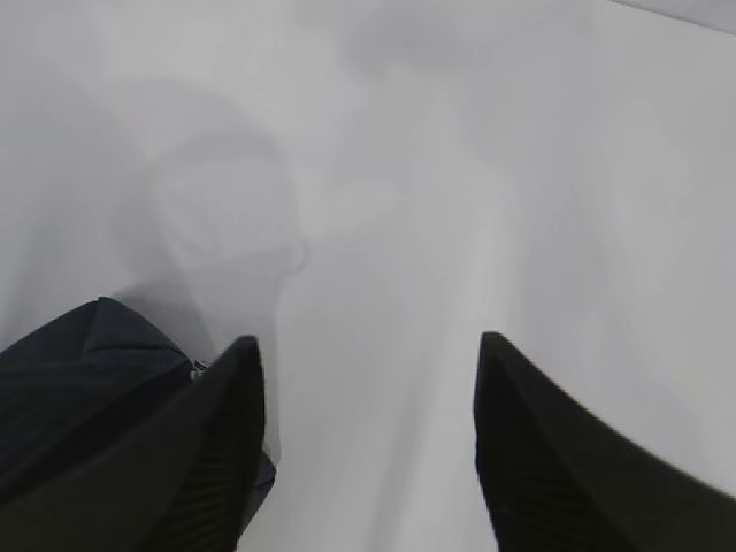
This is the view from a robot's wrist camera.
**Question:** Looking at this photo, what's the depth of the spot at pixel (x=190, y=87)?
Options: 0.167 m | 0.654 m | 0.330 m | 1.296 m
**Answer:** 0.330 m

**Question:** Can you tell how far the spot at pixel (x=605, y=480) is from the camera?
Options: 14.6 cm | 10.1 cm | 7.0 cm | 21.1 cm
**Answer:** 7.0 cm

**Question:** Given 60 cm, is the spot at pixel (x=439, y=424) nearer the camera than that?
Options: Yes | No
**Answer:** Yes

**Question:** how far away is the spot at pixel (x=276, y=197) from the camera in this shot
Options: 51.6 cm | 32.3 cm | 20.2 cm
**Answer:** 32.3 cm

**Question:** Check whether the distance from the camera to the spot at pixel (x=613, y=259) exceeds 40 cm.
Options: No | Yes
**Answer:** No

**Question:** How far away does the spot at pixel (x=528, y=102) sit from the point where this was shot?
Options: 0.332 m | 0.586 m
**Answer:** 0.332 m

